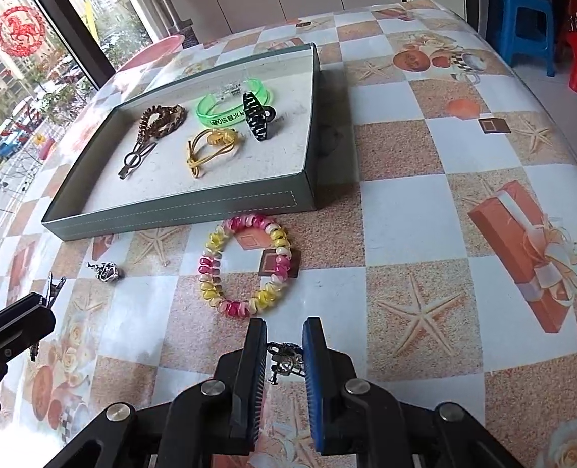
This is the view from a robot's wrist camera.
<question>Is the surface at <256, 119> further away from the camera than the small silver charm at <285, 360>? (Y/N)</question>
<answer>Y</answer>
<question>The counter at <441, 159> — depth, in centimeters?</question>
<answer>Around 20.1 cm</answer>
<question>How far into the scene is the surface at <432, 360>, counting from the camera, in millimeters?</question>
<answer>Around 134 mm</answer>
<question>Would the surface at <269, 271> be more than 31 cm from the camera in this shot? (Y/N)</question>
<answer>N</answer>
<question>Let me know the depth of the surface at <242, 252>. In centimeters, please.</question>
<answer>Around 20.5 cm</answer>
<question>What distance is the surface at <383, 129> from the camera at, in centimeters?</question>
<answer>Around 23.5 cm</answer>
